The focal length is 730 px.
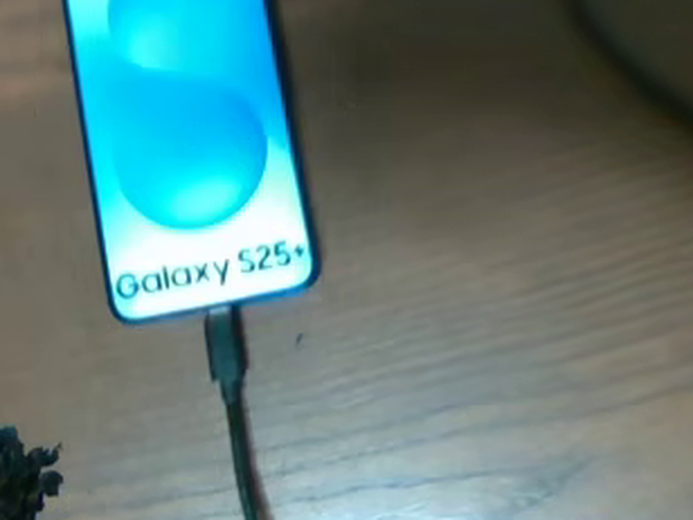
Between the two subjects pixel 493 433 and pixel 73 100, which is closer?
pixel 493 433

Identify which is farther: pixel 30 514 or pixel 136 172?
pixel 136 172

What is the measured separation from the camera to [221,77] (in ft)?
0.849

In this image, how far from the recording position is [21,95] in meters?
0.277

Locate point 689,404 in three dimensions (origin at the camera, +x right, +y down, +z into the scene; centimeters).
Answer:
(11.7, 4.9, 24.3)

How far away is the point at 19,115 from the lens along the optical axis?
27.7 centimetres

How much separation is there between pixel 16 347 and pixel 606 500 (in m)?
0.214

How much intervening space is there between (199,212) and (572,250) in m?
0.130

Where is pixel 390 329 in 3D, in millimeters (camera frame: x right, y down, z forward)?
(16, 24, 256)

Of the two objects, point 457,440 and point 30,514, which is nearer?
point 30,514

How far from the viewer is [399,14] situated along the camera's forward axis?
0.263 metres

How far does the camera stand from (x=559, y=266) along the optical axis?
25.1 cm

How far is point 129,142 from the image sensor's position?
0.259 meters

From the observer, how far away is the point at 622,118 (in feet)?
0.826

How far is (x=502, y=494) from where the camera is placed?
0.813ft

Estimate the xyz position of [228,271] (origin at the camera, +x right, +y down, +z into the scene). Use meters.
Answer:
(-0.041, 0.004, 0.256)

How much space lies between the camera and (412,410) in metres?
0.253

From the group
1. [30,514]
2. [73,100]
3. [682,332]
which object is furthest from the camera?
[73,100]

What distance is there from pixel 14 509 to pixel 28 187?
0.208m

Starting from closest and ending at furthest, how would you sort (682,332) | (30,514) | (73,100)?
1. (30,514)
2. (682,332)
3. (73,100)

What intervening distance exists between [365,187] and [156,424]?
0.111 meters

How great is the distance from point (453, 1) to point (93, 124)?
136mm

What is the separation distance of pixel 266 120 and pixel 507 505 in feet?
0.512
